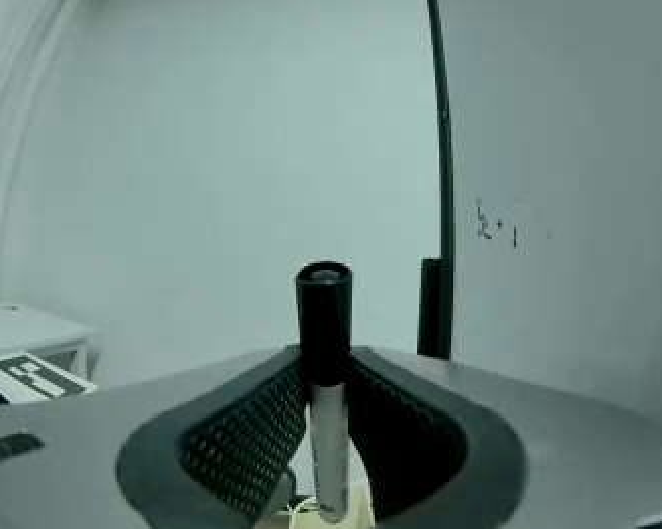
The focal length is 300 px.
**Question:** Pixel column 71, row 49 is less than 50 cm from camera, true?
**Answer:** no

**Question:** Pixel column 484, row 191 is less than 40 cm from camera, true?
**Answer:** yes

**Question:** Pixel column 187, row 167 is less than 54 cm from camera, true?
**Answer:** no

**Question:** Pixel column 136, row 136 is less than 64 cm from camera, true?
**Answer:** no

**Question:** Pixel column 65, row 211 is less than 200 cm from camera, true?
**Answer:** yes

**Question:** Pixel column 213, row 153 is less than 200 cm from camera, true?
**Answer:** yes

